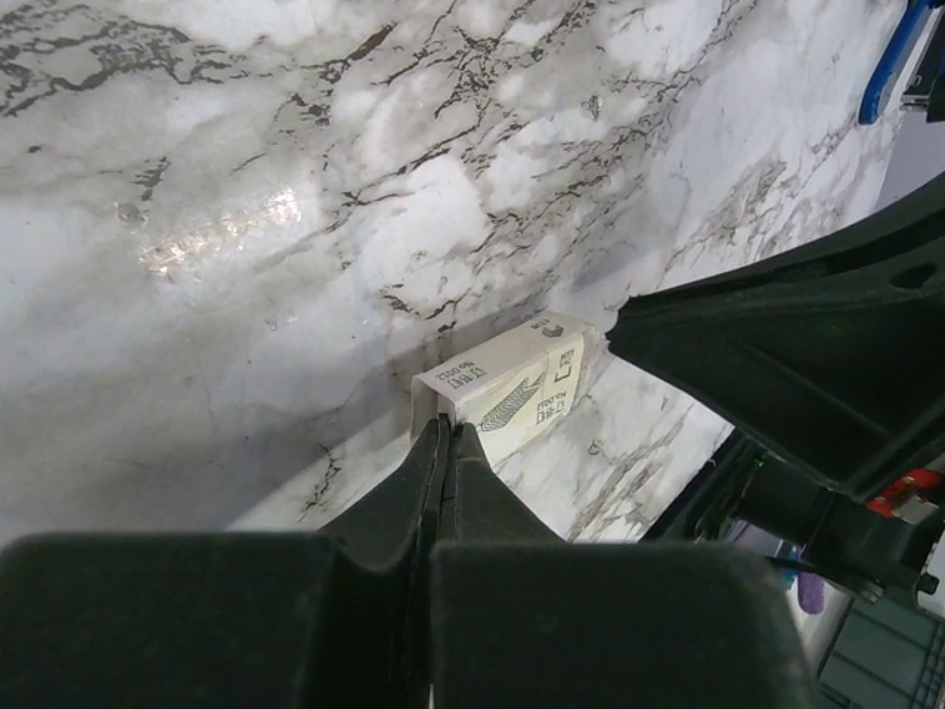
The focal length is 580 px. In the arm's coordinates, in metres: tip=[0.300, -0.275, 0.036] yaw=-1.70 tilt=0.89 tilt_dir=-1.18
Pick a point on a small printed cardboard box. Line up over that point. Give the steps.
Small printed cardboard box: pixel (510, 387)
Going straight down, the gripper lands at: (399, 405)
Gap right in the picture ≈ 0.018 m
Gap up in the picture ≈ 0.007 m
Picture right, in the arm's axes = (cos(yaw), sin(yaw)) = (cos(-1.70), sin(-1.70)) = (-0.129, -0.992)
Picture up, in the arm's axes = (-sin(yaw), cos(yaw)) = (0.992, -0.129)
Move = gap right × picture right + gap up × picture up = 0.018 × (-0.129, -0.992) + 0.007 × (0.992, -0.129) = (0.005, -0.019) m
New position = tip + move = (0.300, -0.275) + (0.005, -0.019) = (0.305, -0.294) m
Distance to move = √(0.005² + (-0.019)²) = 0.01965 m
Lined up before the move (within 0.02 m)? 0.01965 < 0.02, so yes
